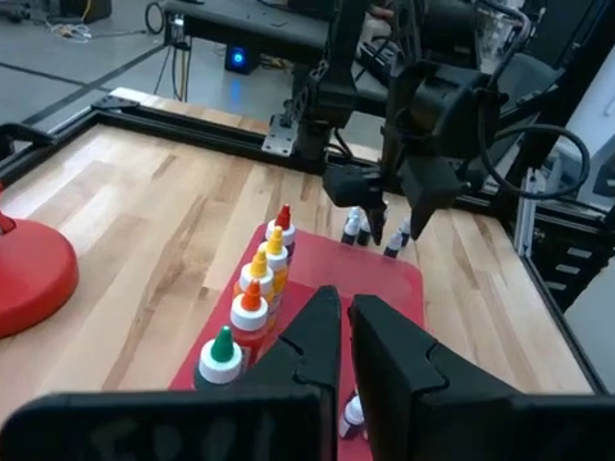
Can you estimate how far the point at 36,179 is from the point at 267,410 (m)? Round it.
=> 0.62
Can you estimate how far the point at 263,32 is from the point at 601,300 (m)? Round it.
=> 2.28
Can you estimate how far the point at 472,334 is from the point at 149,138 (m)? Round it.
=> 0.58
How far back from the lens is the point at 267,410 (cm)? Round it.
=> 3
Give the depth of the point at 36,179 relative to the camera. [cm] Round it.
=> 54
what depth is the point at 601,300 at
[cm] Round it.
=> 222
